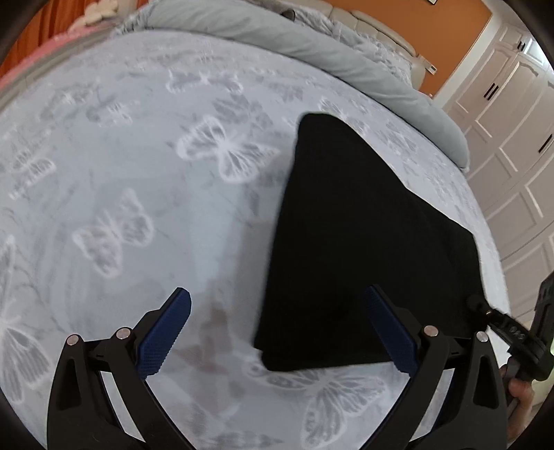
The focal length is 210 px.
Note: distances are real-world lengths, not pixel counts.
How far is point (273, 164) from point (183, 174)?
10.1 cm

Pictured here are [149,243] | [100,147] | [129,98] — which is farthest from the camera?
[129,98]

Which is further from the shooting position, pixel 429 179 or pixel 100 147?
pixel 429 179

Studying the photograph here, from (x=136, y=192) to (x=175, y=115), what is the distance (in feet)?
0.44

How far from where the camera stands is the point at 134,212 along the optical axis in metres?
0.15

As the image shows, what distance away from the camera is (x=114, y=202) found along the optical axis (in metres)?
0.15

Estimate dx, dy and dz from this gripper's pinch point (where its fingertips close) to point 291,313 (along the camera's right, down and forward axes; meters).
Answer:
(0.011, 0.025, 0.005)

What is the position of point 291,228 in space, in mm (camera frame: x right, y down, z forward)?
(12, 3, 166)

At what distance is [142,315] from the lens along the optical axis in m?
0.12

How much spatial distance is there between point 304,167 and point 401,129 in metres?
0.61

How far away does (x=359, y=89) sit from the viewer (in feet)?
2.13

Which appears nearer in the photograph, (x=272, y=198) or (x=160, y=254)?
(x=160, y=254)

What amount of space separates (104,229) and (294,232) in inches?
6.30

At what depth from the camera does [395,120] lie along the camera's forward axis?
622 mm

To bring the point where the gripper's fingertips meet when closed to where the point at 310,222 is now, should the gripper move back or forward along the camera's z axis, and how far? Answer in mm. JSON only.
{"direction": "forward", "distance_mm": 36}

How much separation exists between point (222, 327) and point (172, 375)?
5.4cm

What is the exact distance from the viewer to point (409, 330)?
0.07 metres

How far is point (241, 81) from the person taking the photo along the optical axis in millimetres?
345

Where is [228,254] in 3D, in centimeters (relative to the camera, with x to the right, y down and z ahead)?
(-3.8, 2.4, 16.8)

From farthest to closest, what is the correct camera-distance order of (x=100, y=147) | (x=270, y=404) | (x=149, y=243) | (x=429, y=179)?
(x=429, y=179) → (x=100, y=147) → (x=149, y=243) → (x=270, y=404)

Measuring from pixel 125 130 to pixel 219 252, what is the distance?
0.644ft

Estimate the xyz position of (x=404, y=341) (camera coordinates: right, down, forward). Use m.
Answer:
(0.053, 0.048, 0.067)

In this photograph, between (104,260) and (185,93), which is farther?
(185,93)

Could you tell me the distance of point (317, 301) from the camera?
5.44 inches

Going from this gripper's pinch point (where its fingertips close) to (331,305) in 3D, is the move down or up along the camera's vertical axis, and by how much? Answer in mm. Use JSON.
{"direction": "down", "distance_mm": 21}

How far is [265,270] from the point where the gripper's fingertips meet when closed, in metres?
0.04

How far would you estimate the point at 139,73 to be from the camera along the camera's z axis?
0.887ft
